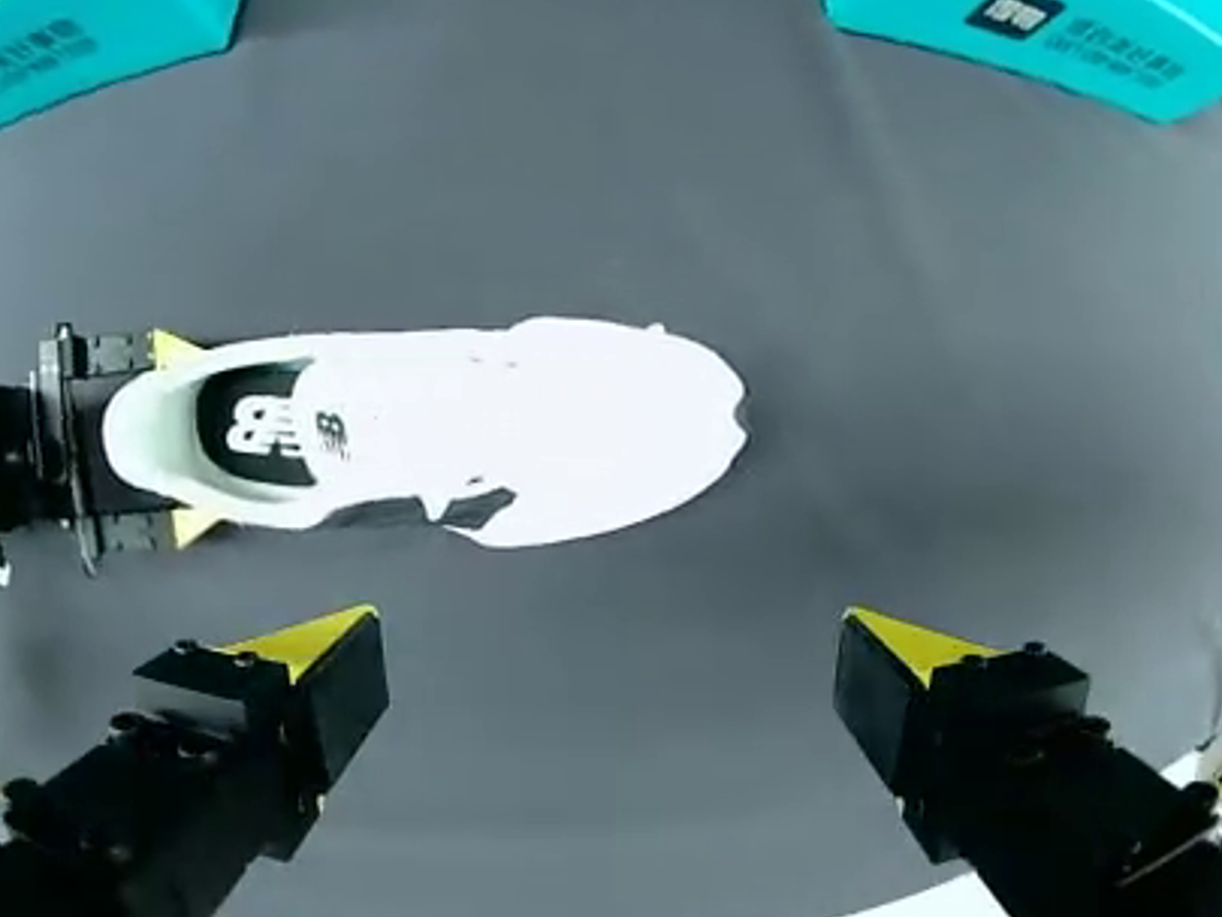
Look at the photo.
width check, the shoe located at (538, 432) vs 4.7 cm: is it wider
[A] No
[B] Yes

B

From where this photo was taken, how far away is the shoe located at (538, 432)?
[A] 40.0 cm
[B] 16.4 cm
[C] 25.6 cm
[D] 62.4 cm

C

